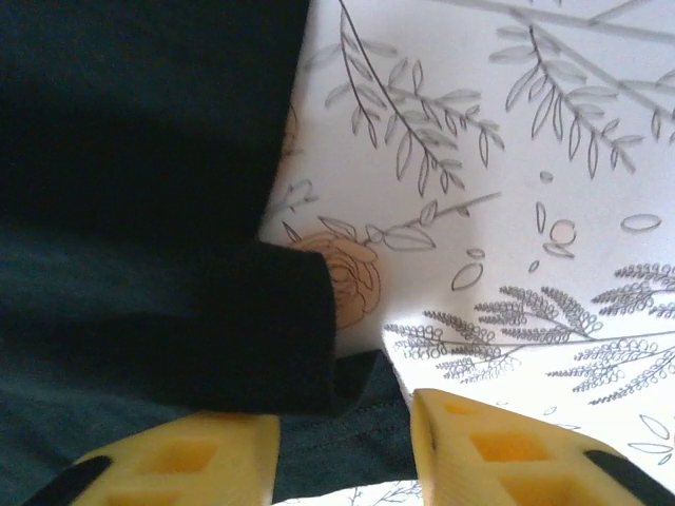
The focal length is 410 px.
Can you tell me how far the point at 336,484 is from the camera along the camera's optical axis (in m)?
0.119

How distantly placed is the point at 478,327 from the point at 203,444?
0.223 ft

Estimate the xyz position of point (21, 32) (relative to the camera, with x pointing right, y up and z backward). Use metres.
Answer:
(-0.071, 0.049, -0.090)

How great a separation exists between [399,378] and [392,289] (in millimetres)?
26

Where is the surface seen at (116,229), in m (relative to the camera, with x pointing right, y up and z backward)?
(-0.052, 0.005, -0.094)

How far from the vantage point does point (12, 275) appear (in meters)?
0.091

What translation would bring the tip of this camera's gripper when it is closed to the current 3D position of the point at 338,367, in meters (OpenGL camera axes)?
(-0.002, 0.006, -0.015)

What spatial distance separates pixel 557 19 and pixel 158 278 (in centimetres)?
9.9

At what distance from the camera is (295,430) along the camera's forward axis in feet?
0.370

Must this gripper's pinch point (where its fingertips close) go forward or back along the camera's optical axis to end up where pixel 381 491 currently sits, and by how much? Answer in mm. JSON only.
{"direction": "forward", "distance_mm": 28}

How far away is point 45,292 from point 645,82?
0.137m

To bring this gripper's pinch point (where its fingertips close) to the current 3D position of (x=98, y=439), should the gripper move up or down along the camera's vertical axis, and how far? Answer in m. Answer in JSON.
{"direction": "down", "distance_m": 0.021}

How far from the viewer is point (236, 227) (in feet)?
0.319

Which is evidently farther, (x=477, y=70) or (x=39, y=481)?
(x=39, y=481)

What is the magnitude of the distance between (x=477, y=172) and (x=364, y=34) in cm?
3.8

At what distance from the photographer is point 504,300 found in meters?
0.100

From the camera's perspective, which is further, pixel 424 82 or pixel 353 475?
pixel 353 475

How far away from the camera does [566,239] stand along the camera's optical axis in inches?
3.70

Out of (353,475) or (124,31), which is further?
(353,475)

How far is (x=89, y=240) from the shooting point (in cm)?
9.2

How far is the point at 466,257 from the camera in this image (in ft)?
0.321

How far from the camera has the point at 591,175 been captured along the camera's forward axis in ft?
0.293

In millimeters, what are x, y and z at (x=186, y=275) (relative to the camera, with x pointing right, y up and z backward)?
(-34, -5, -89)

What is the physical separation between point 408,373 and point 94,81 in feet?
0.336

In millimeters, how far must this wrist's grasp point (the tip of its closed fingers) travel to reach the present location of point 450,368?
31
